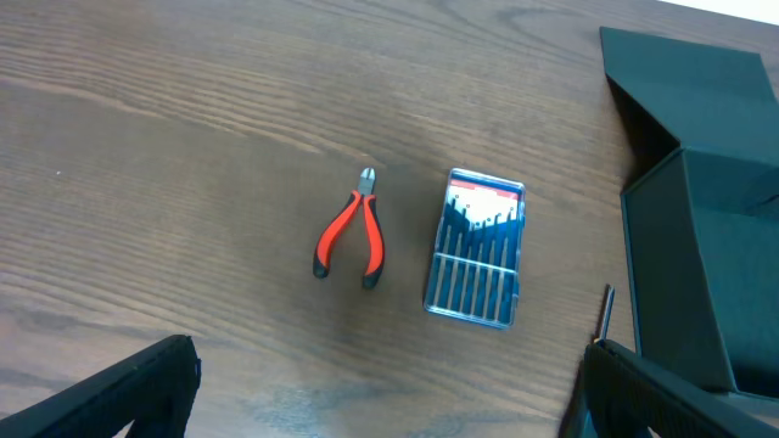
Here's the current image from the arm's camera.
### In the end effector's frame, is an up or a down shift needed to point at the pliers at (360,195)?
Move down.

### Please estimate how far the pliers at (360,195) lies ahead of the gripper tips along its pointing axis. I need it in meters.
0.251 meters or so.

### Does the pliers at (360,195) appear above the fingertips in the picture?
Yes.

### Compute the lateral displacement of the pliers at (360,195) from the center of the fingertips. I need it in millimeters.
It's 27 millimeters left.

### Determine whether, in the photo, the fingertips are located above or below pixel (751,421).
The fingertips appear above pixel (751,421) in the photo.

